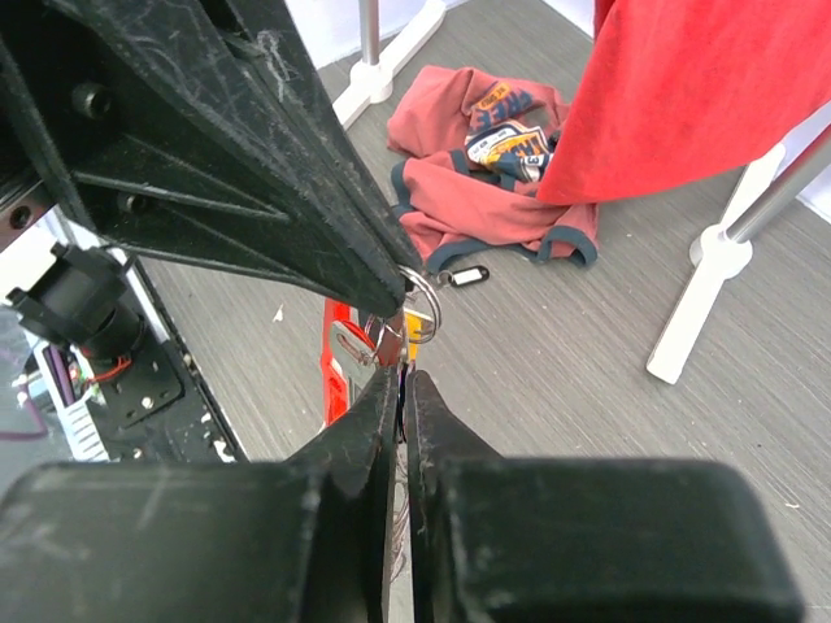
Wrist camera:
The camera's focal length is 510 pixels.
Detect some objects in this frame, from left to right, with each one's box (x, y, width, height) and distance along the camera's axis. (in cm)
1. red cloth: [388, 66, 208, 207]; 59.3 cm
2. black key tag: [439, 265, 51, 23]; 56.8 cm
3. red cloth: [539, 0, 292, 204]; 38.0 cm

